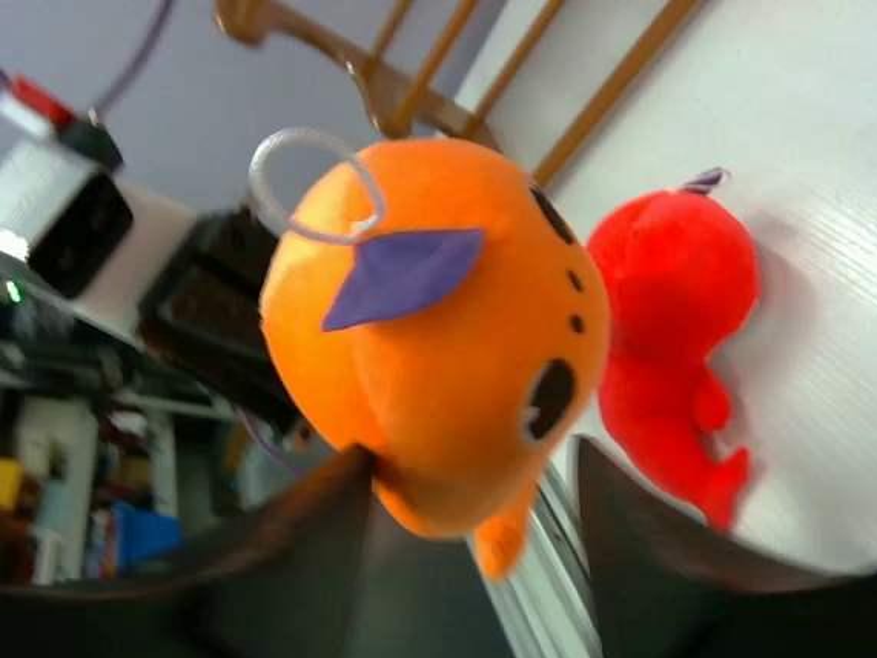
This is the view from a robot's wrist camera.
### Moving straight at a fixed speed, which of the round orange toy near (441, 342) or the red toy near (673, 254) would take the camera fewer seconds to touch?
the round orange toy

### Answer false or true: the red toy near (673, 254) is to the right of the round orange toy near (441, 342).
true

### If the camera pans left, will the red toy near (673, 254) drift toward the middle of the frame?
no

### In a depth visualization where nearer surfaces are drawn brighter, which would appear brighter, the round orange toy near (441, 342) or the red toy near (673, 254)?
the round orange toy

